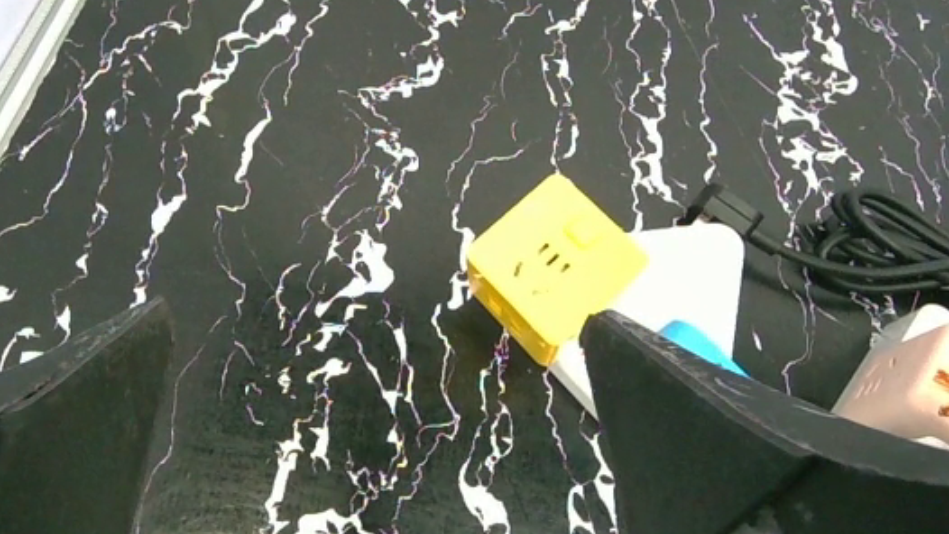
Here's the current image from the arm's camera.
Along the direction of approach, how far does the yellow cube lie ahead of the tips, in cm? Answer in JSON. -> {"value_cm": 10.9}
Looking down from my wrist, is the yellow cube off to my left? Answer in JSON. -> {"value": false}
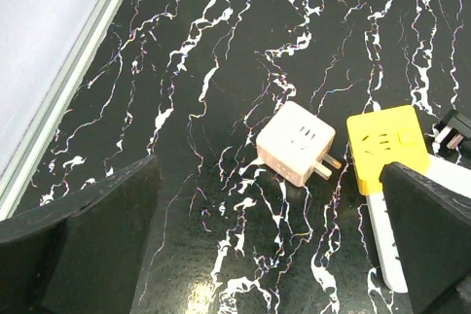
Along the direction of approach, how far does the yellow cube adapter at <386, 136> lie ahead of the tips, in cm? Answer in JSON. -> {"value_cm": 11.4}
Looking down from my wrist, is the yellow cube adapter at <386, 136> off to my left? Answer in JSON. -> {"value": false}
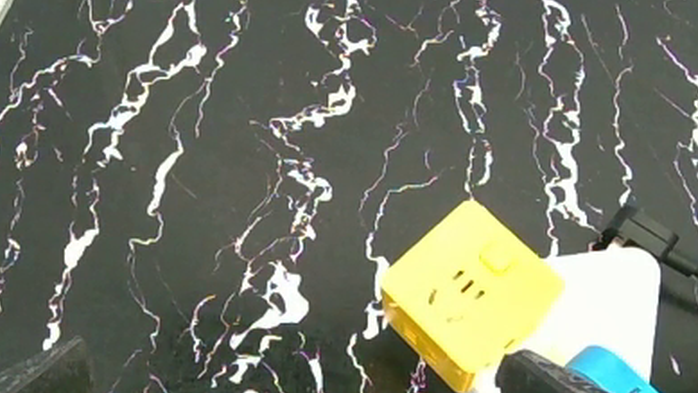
Along the direction of approach, how far does the yellow cube lie ahead of the tips, in cm? Answer in JSON. -> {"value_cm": 10.8}
Looking down from my wrist, is the yellow cube off to my left? Answer in JSON. -> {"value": false}
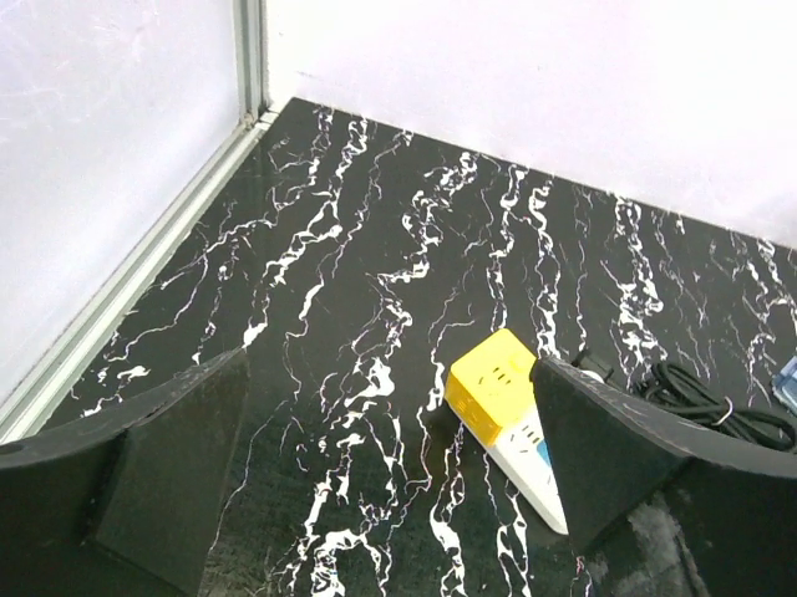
Along the direction of approach, how far does the yellow cube lie ahead of the tips, in cm? Answer in JSON. -> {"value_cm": 10.4}
Looking down from my wrist, is the yellow cube off to my left? Answer in JSON. -> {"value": false}
